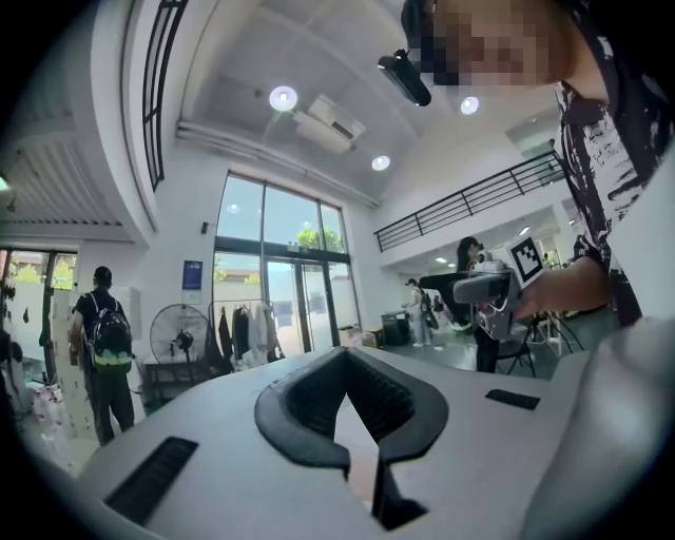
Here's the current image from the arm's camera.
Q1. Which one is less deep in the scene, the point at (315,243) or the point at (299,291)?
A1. The point at (299,291)

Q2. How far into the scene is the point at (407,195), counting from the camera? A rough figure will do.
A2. 16 ft

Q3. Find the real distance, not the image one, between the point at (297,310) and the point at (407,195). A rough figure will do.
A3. 16 ft

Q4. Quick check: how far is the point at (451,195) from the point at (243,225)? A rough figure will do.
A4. 18 ft

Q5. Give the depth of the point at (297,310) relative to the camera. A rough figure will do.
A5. 11 ft

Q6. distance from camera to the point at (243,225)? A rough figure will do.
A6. 10 ft

